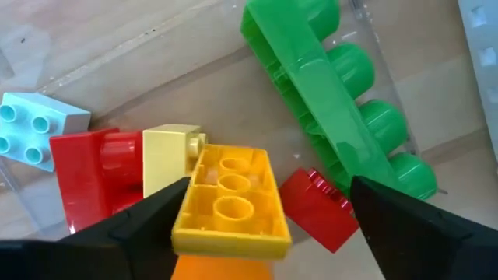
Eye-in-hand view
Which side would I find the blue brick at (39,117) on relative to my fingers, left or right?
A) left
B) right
A
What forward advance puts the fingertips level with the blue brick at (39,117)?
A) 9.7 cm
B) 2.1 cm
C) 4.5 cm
B
